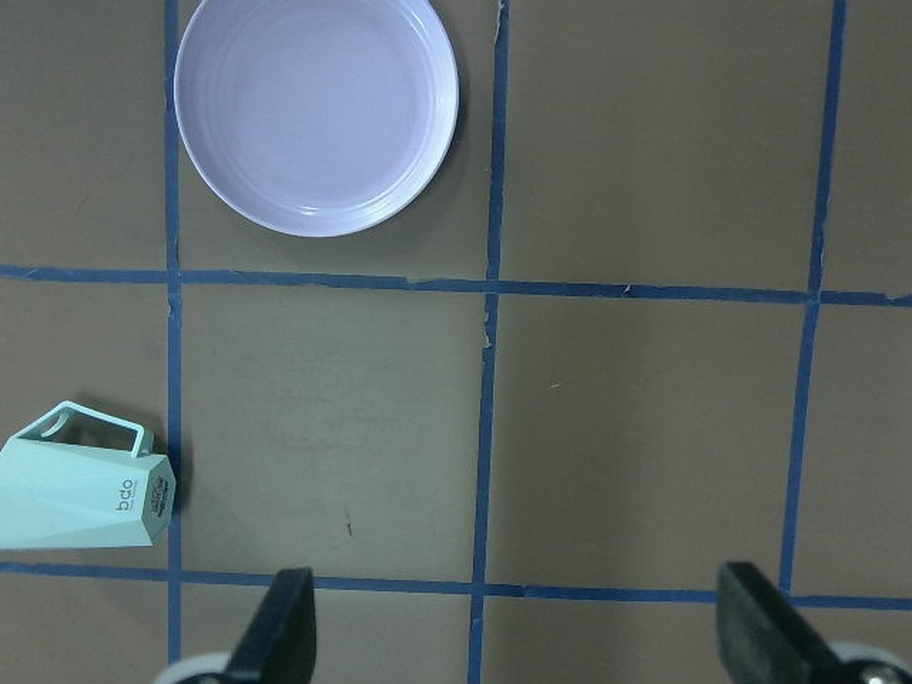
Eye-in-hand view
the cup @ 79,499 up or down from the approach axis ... Down
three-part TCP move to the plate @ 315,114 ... Left by 121 millimetres / up by 188 millimetres / forward by 348 millimetres
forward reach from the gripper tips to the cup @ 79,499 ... 282 millimetres
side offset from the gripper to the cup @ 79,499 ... Left by 275 millimetres
